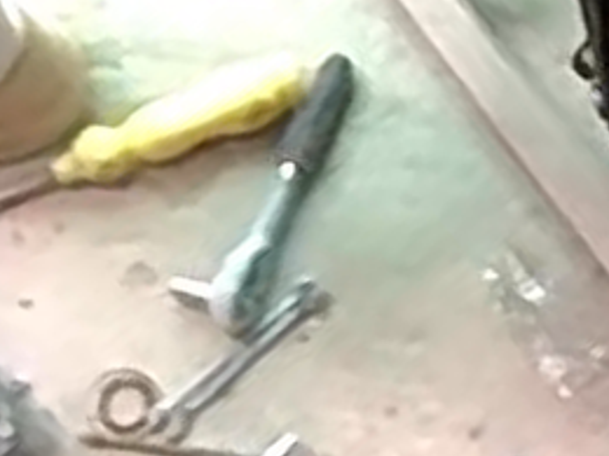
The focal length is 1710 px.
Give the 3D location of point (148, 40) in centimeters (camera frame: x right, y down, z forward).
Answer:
(-7.7, -9.2, 84.1)

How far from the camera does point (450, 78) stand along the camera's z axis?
0.831 meters

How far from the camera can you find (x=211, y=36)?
0.843 meters

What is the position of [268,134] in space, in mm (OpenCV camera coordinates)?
(-18, -45, 823)

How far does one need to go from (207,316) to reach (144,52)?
13.9 cm

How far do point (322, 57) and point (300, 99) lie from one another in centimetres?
3.4

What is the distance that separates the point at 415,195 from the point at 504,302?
0.242 feet

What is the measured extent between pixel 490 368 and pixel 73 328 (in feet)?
0.641

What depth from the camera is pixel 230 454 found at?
2.563 ft

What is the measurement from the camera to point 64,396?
2.599 ft

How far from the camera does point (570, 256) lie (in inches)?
31.83

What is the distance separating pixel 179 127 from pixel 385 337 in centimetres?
14.0

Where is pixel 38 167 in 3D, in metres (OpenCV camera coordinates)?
(-0.127, -0.029, 0.816)

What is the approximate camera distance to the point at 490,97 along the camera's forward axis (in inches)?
31.84

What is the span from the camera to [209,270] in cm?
80.4

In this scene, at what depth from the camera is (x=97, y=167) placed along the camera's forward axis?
0.807m

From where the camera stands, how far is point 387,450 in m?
0.780

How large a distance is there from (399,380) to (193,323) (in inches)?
3.92
